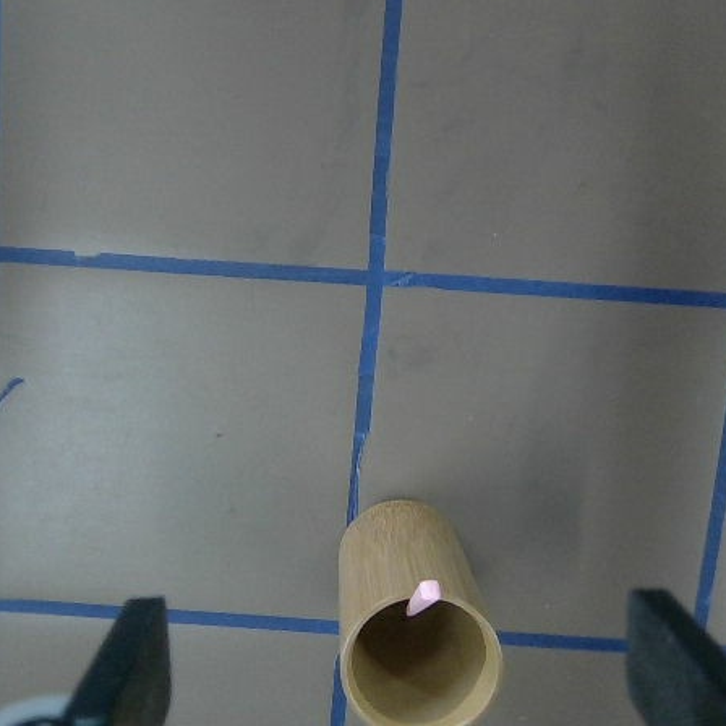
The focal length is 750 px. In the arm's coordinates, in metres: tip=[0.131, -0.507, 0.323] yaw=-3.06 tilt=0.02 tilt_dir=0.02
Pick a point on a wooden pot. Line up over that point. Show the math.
Wooden pot: pixel (422, 647)
Going straight down, the gripper lands at: (367, 380)
Offset right in the image ~ 0.030 m
Offset up in the image ~ -0.154 m
Image right, in the arm's axes = (cos(yaw), sin(yaw)) = (cos(-3.06), sin(-3.06)) = (-0.997, -0.082)
Image up, in the arm's axes = (-sin(yaw), cos(yaw)) = (0.082, -0.997)
Move = offset right * image right + offset up * image up = 0.030 * (-0.997, -0.082) + (-0.154) * (0.082, -0.997) = (-0.043, 0.151) m
New position = tip + move = (0.131, -0.507) + (-0.043, 0.151) = (0.088, -0.356) m
Length of the move = sqrt((-0.043)**2 + 0.151**2) = 0.157 m
Lined up already (within 0.02 m)? 0.157 >= 0.02, so no
